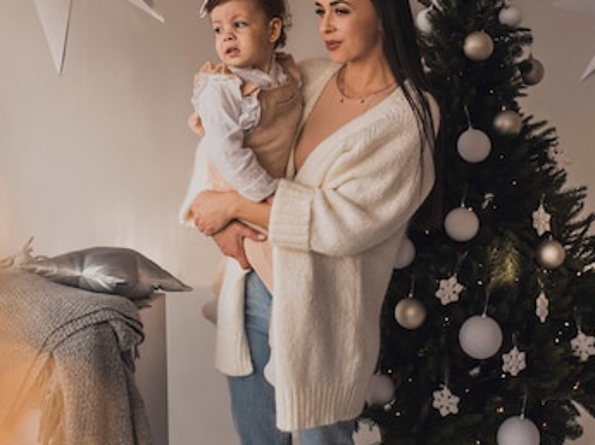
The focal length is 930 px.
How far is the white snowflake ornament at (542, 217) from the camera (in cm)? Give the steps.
Edge pixels: (541, 202), (541, 235)
Real span ≈ 7.5 cm
Apparent span = 235 - 202 = 33 px
Distance = focal length × real span / apparent span = 930 × 7.5 / 33 = 211.4 cm
